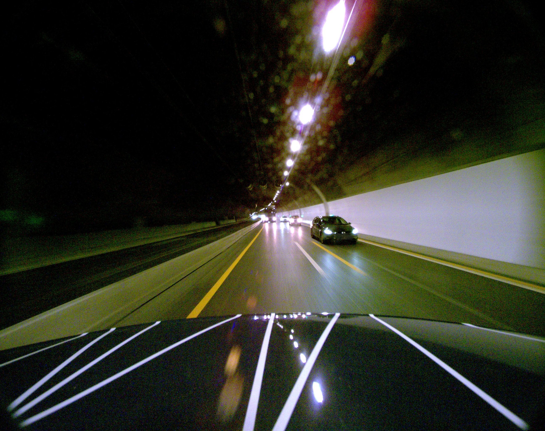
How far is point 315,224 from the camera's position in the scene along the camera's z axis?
12471mm

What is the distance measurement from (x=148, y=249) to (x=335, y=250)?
10.1 metres

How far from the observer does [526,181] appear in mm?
5140

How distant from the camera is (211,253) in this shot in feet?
23.2

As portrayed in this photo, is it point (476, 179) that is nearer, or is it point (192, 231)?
point (476, 179)

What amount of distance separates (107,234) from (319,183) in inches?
734

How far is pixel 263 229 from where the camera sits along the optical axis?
2294cm

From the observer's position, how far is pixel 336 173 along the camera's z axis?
16.0m

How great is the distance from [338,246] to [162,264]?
25.9ft

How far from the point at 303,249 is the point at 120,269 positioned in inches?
279

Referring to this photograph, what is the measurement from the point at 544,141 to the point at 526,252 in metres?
2.81

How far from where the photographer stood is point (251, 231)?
20.0 metres

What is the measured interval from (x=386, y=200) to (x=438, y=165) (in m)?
4.23

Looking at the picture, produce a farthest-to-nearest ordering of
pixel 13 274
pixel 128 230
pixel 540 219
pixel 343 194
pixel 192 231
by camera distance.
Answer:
1. pixel 192 231
2. pixel 343 194
3. pixel 128 230
4. pixel 13 274
5. pixel 540 219

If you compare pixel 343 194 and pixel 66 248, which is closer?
pixel 66 248

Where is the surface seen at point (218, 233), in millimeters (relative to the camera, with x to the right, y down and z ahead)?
(-5742, 1600, 19957)

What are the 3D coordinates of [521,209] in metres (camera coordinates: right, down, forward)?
(6.87, -0.23, 5.31)

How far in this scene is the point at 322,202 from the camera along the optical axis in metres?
25.5

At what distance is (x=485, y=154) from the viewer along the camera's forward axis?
19.1 ft

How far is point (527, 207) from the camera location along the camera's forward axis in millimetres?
5198

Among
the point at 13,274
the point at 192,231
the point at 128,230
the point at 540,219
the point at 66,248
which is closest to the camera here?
the point at 540,219

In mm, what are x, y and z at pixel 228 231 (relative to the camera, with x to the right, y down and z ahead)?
(-4947, 1558, 21112)
